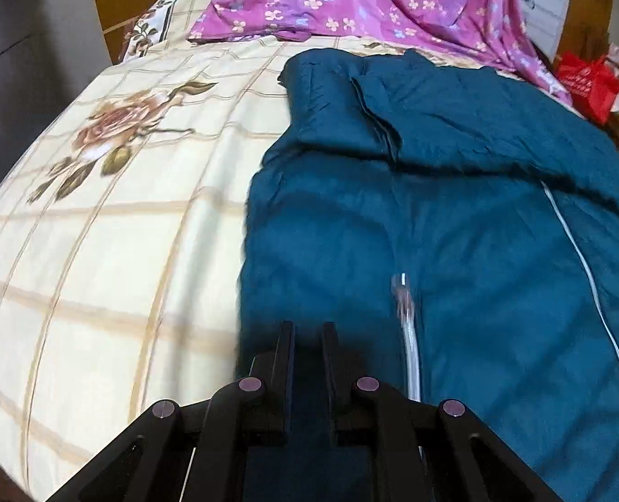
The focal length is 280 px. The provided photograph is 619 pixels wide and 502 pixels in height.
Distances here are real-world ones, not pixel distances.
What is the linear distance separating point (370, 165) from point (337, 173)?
0.028 m

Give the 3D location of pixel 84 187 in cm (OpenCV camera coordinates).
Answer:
(-23.9, -7.2, 22.2)

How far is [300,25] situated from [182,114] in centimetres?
45.9

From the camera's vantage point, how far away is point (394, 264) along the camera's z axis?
0.496 feet

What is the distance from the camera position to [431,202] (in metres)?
0.176

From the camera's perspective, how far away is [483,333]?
0.122m

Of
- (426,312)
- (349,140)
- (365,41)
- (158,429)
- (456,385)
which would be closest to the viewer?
(158,429)

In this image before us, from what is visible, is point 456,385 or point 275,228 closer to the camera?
point 456,385

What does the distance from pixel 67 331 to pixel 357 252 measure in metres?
0.203

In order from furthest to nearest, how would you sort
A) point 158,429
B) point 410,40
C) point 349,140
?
point 410,40 > point 349,140 > point 158,429

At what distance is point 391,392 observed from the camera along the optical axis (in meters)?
0.068

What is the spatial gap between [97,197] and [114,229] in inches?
2.49

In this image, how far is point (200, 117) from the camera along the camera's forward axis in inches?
10.83

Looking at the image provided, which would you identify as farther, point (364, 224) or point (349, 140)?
point (349, 140)

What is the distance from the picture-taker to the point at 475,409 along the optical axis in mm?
101

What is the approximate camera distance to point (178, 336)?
13.7 cm

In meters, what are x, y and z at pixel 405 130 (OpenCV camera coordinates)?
(0.068, -0.086, 0.177)

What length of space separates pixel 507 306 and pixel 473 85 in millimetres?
203

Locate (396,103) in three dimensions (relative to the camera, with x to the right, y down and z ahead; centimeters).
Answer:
(6.9, -11.8, 19.4)

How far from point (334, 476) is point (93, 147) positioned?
420mm

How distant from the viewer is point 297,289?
139 mm

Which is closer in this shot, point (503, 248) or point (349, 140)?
point (503, 248)

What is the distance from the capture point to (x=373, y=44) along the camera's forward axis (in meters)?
0.484
